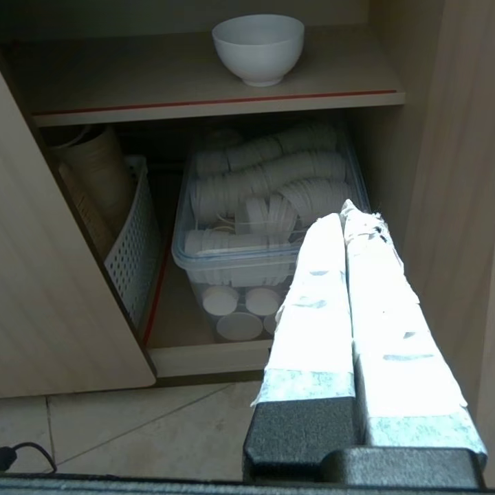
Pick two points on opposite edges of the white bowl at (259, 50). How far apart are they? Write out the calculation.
Actual size ≈ 10.1 cm
Edges: (216, 50), (301, 50)
Size in pixels = 301 − 216 = 85 px
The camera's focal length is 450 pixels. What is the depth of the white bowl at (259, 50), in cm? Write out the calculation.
Depth = focal length × actual size / size in pixels = 450 × 10.1 / 85 = 53.5 cm
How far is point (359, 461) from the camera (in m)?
0.063
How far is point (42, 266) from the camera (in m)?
0.538
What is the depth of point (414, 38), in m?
0.495
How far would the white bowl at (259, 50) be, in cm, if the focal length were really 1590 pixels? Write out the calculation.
Depth = focal length × actual size / size in pixels = 1590 × 10.1 / 85 = 188.9 cm
